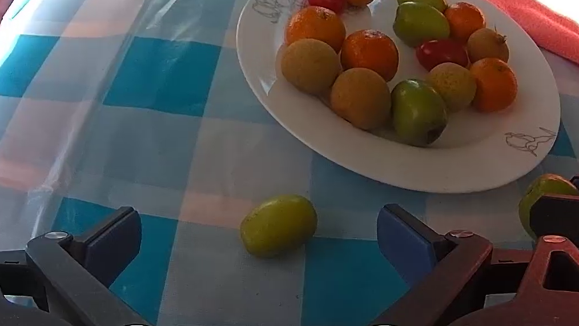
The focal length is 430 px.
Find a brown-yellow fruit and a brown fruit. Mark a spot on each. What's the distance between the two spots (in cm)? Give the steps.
Brown-yellow fruit: pixel (361, 96), depth: about 19.7 cm
Brown fruit: pixel (484, 42), depth: about 22.6 cm
Difference across the image: about 9.1 cm
Depth difference = 22.6 - 19.7 = 2.9 cm
Straight-line distance = sqrt(difference across the image^2 + depth difference^2) = sqrt(9.1^2 + 2.9^2) = 9.6 cm
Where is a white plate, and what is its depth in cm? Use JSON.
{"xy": [481, 151], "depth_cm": 19.5}
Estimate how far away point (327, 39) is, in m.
0.22
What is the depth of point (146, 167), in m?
0.19
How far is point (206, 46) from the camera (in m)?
0.25
